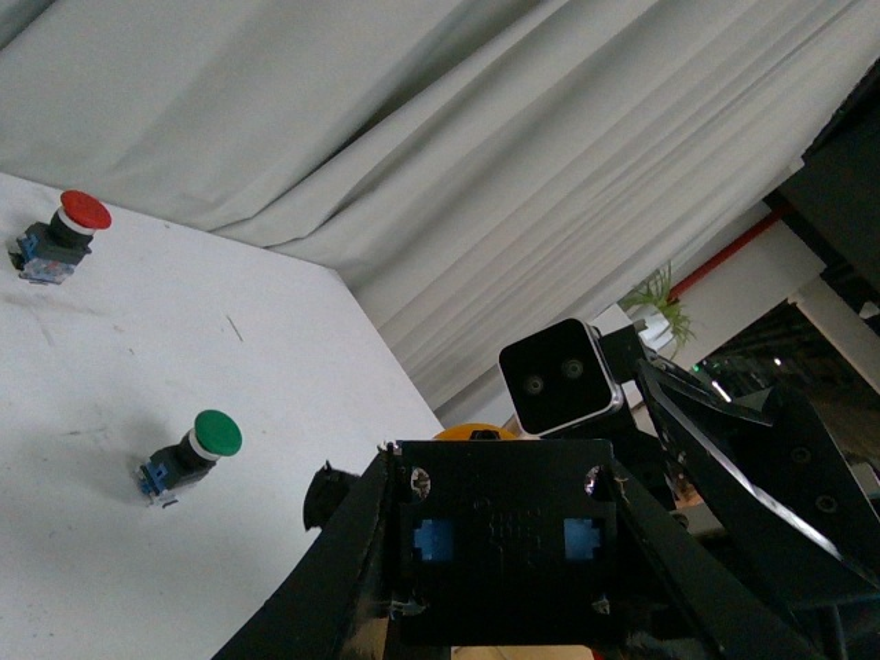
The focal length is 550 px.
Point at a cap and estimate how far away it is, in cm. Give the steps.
Position in the image: (217, 433)
Opposite edges: (195, 433), (239, 433)
Span in the image = 239 - 195 = 44 px
True span ≈ 3.2 cm
Depth = focal length · true span / span in the image = 550 · 3.2 / 44 = 40.0 cm
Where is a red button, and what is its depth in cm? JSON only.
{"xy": [84, 209], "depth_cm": 42.2}
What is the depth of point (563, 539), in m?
0.080
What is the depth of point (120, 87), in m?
0.456
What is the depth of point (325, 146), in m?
0.665
